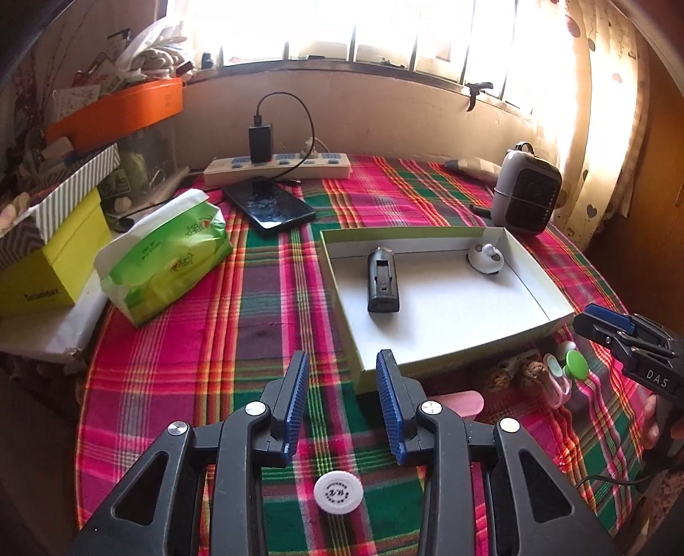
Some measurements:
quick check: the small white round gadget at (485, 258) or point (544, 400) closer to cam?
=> point (544, 400)
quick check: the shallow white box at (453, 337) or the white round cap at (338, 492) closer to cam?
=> the white round cap
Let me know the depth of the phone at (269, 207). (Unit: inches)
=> 12.5 inches
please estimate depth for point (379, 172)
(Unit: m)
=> 0.467 metres
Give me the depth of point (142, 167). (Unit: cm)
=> 32.5 centimetres
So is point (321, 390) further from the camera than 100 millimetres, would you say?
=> yes
